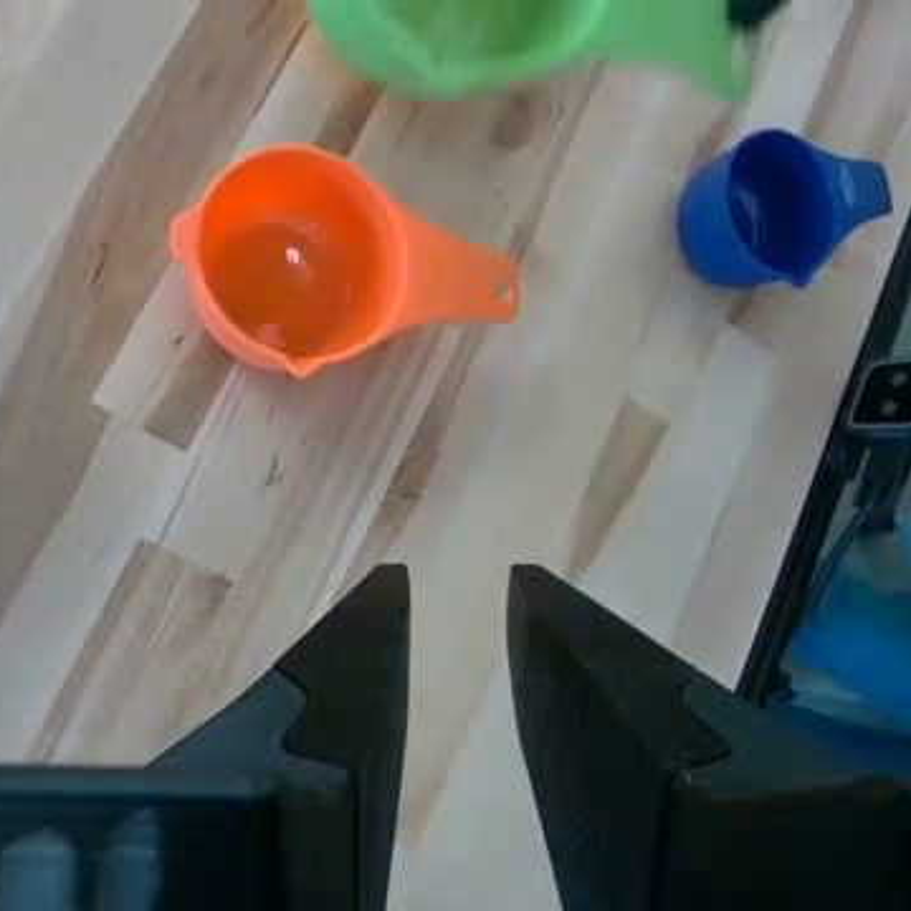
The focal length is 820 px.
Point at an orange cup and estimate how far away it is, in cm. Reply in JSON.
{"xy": [322, 269], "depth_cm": 36.7}
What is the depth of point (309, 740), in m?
0.062
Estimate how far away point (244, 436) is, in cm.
36.0
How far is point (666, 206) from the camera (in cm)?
44.3
